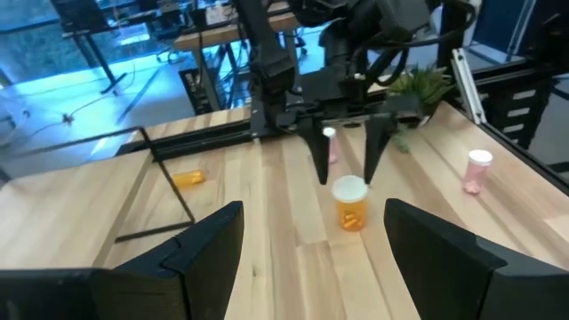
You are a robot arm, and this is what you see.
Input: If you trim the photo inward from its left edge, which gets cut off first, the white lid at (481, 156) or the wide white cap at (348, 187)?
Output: the wide white cap
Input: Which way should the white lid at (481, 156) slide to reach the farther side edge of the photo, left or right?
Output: left
